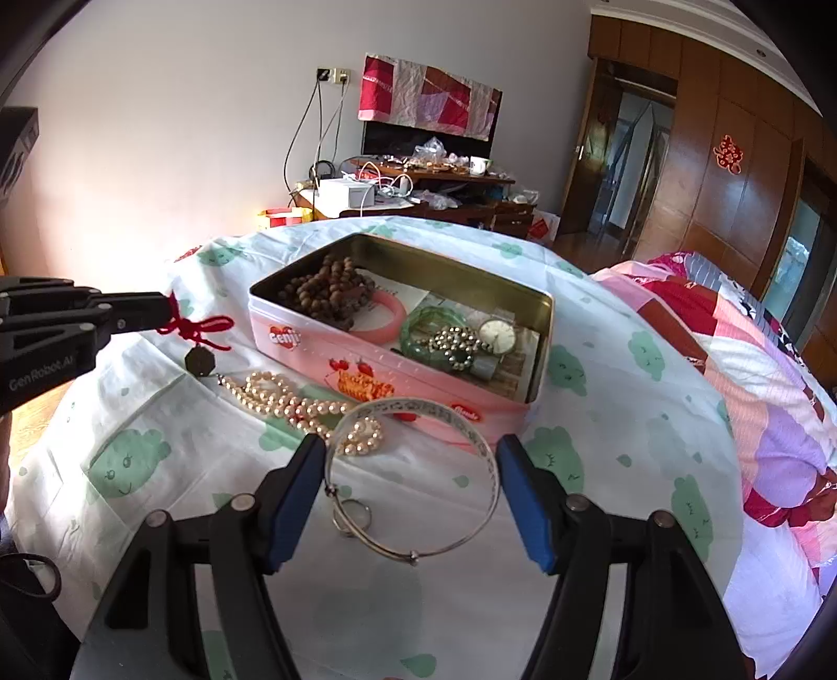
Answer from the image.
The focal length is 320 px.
the watch est. width: 3 centimeters
nearest to cam (the watch|the pink tin box): The pink tin box
camera range to the small pendant: 18 centimeters
the watch seen at 498,333 distance from the small pendant seen at 199,360: 21 centimeters
